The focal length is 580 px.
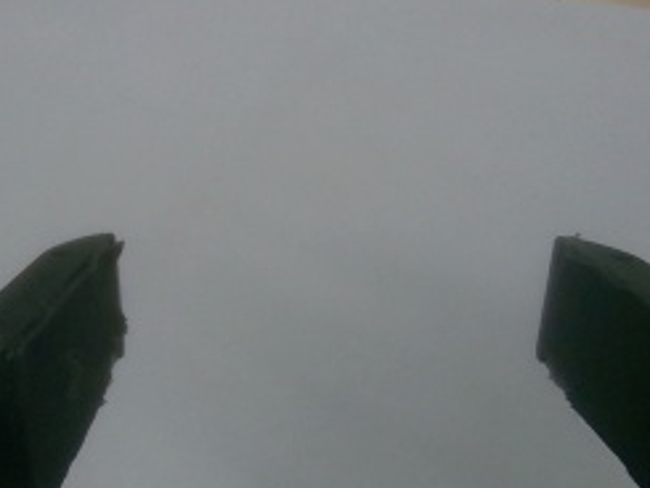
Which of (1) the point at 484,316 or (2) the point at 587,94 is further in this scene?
(2) the point at 587,94

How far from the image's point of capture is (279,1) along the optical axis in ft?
1.222

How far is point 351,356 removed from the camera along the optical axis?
20.7cm

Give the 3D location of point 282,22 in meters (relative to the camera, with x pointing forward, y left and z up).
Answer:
(0.354, 0.027, 0.138)

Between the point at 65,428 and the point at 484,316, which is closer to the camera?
the point at 65,428

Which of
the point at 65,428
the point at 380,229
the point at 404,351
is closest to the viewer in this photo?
the point at 65,428

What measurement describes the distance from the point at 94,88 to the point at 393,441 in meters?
0.250

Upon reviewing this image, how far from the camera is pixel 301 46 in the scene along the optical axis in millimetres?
335

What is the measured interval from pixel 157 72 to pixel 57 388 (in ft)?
0.936

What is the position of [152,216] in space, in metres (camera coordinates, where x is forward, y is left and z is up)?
(0.251, 0.077, 0.012)

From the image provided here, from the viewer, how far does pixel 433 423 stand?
19.1 centimetres

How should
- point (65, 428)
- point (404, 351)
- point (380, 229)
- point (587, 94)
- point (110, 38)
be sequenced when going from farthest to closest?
point (110, 38), point (587, 94), point (380, 229), point (404, 351), point (65, 428)

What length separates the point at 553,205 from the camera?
251 mm

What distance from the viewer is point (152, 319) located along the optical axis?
0.217m

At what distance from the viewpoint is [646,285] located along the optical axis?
8.3 centimetres

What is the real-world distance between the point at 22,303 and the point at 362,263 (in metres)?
0.171

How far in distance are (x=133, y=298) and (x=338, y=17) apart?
22.6 centimetres

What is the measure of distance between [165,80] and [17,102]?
0.085m

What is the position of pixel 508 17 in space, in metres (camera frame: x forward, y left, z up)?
(0.348, -0.108, 0.135)

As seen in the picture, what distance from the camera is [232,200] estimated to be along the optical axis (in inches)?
10.09

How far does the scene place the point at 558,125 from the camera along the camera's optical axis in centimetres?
28.4

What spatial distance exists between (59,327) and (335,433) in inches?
5.26

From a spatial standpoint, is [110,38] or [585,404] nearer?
[585,404]
